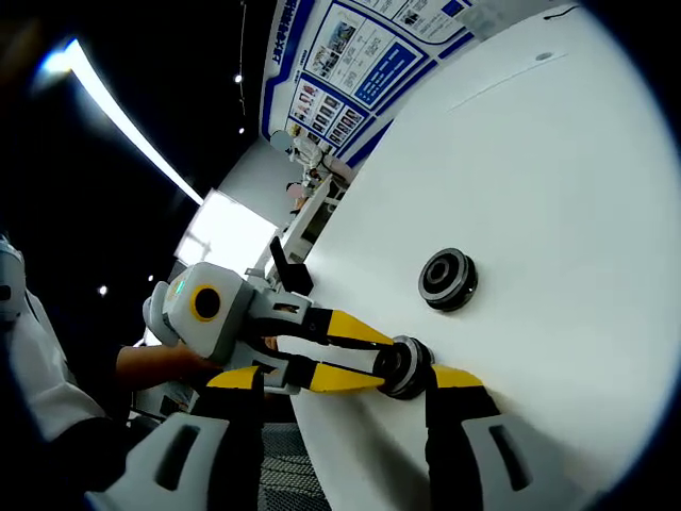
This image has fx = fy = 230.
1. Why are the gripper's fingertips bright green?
They aren't green; the fingertips are yellow.
2. Need the farther of the spot at pixel (345, 334) and the wheel at (404, 367) from the camera.
the spot at pixel (345, 334)
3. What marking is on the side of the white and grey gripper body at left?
A yellow ring around a black circle
4. Camera-to-spot at pixel (262, 250) range? A rough figure will do.
approx. 4.1 meters
5. Please determine whether the spot at pixel (247, 266) is closer to the camera than the spot at pixel (202, 320). Yes or no?
no
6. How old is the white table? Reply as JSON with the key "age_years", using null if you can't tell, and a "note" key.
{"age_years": null, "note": "can't tell the table's age from a photo"}
7. In the actual world, the spot at pixel (342, 144) is how far from the wheel at (404, 367)? A rough figure will do.
approx. 3.6 meters
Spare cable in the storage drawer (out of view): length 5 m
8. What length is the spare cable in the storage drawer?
The spare cable is listed as 5 m long.
